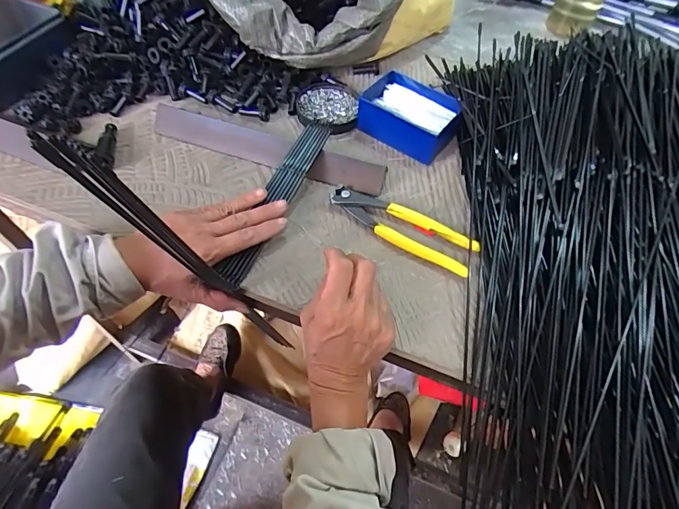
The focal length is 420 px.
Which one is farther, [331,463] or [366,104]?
[366,104]

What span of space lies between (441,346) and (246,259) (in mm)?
201

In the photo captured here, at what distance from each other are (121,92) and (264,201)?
10.97 inches

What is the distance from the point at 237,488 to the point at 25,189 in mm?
840

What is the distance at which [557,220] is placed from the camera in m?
0.399

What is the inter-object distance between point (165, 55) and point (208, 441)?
0.897 m

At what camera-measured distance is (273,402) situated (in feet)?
3.248

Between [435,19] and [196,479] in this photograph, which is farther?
[196,479]

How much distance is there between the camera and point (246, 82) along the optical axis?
0.562 meters

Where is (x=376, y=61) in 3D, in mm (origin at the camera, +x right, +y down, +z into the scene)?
(54, -279, 608)

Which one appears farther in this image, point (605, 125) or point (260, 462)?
point (260, 462)

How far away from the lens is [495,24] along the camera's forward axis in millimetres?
735

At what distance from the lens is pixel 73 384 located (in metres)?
1.131

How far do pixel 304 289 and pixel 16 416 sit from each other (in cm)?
108.9

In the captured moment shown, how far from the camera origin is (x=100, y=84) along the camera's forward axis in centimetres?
54.0

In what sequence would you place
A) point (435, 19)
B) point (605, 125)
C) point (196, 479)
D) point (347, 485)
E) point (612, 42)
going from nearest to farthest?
point (347, 485)
point (605, 125)
point (612, 42)
point (435, 19)
point (196, 479)

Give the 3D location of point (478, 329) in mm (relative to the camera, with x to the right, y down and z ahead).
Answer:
(125, 68, 381)

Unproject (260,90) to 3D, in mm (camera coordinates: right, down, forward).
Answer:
(-102, -210, 541)

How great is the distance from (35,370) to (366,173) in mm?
1118

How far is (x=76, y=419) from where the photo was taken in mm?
1056

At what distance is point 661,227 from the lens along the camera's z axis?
0.370 meters

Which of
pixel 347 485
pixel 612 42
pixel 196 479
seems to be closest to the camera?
pixel 347 485

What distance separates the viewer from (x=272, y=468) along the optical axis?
1.030 metres
